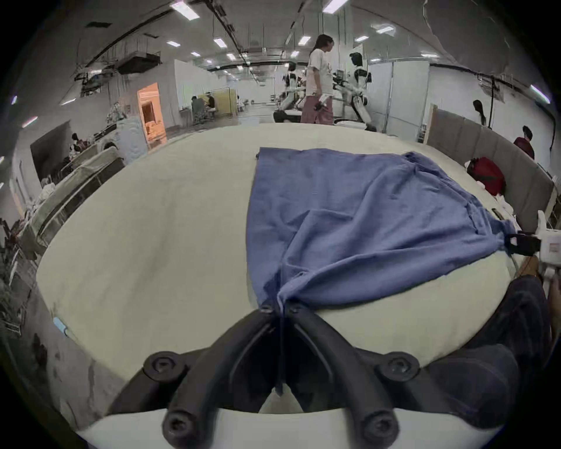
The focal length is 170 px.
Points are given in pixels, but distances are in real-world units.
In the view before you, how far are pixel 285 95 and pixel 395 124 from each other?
2471mm

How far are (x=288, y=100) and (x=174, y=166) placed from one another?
3.79m

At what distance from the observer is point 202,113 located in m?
4.91

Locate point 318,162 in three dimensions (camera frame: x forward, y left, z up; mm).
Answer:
(347, -83, 138)

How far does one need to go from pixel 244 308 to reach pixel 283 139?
0.58m

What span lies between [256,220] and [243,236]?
0.03 meters

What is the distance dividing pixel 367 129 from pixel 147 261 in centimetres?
289.2

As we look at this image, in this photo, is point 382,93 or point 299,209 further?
point 382,93

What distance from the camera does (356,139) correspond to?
0.64 metres

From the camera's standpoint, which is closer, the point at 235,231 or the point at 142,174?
the point at 235,231

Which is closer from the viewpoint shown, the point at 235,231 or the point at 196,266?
the point at 196,266

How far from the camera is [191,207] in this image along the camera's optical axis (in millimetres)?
244

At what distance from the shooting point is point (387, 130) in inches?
103.77

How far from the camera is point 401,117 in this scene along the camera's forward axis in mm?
2103

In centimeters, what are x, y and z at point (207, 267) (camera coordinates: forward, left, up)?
(16.7, 8.0, -4.7)

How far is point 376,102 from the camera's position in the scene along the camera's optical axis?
2.66m

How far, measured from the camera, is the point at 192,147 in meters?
0.57

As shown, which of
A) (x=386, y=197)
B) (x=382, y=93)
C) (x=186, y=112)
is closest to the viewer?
(x=386, y=197)

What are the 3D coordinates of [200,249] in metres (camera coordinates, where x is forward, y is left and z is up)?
(0.184, 0.097, -0.030)

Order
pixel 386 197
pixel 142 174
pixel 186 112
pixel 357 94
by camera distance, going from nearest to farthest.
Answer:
pixel 386 197, pixel 142 174, pixel 357 94, pixel 186 112

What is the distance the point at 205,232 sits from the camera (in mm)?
204

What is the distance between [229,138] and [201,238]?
0.58 meters

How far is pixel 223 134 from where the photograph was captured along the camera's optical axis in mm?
723
